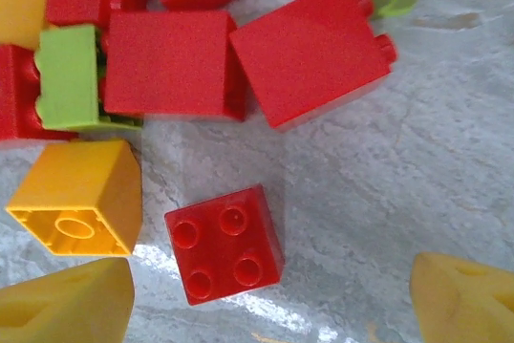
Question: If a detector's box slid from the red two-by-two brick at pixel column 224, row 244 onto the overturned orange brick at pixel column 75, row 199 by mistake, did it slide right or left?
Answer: left

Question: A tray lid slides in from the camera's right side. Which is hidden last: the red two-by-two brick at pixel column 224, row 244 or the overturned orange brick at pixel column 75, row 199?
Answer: the overturned orange brick

